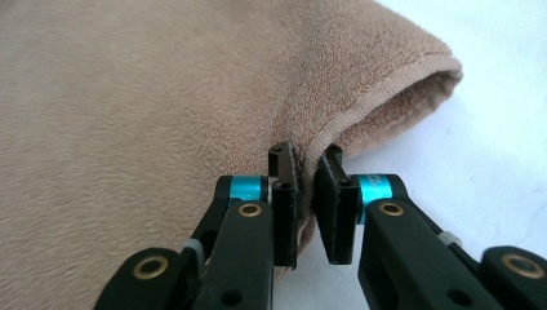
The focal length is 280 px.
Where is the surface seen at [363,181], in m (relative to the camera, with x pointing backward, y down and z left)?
(-0.081, 0.008, -0.026)

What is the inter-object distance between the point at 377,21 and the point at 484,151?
74mm

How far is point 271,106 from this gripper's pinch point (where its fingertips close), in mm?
38

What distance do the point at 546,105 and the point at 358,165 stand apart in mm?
93

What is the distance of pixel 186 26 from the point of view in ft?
0.603

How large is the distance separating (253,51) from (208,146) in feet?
0.219

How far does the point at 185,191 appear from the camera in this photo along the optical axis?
0.121 metres

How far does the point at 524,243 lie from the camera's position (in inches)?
4.14

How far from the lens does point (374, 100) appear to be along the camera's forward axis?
90mm

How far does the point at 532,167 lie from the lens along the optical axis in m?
0.115

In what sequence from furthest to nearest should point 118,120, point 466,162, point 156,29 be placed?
1. point 156,29
2. point 118,120
3. point 466,162

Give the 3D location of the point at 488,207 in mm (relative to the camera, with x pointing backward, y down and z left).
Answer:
(-112, 21, -87)

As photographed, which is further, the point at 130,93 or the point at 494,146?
the point at 130,93

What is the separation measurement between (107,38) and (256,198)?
18.6 centimetres

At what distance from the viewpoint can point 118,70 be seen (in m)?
0.181

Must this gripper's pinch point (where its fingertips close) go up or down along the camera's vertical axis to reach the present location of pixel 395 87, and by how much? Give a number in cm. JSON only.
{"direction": "up", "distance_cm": 2.8}

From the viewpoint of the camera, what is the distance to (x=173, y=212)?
0.383 ft

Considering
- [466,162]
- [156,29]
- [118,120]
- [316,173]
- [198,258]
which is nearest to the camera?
[198,258]

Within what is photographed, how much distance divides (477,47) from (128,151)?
189 millimetres

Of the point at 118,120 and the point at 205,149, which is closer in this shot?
the point at 205,149

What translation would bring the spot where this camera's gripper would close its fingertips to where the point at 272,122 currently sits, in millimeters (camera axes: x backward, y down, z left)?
(-16, -21, 9)

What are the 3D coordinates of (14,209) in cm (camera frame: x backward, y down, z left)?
(-14.6, 2.9, 13.5)

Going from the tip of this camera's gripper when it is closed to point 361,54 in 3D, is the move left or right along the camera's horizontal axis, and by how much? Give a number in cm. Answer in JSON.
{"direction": "right", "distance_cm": 2.2}

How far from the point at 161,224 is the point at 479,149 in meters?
0.140

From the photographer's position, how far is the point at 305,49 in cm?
13.2

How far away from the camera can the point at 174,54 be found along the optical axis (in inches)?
6.90

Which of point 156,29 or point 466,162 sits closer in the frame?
point 466,162
